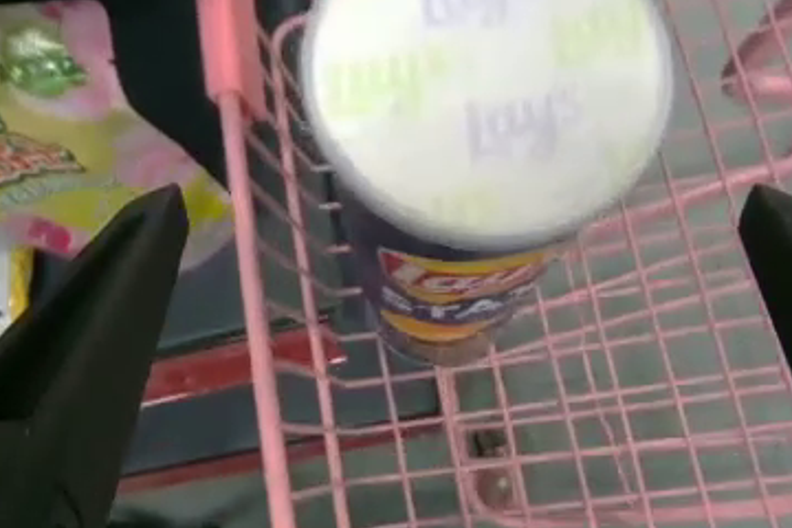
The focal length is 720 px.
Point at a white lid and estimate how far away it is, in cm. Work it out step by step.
Location: (487, 58)
Opposite edges: (302, 80), (669, 80)
Size in pixels = 669 - 302 = 367 px
Actual size ≈ 6.6 cm
Depth = focal length · actual size / size in pixels = 720 · 6.6 / 367 = 12.9 cm
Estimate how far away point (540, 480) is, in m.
0.89
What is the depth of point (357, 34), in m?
0.13
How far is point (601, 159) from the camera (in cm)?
12.6
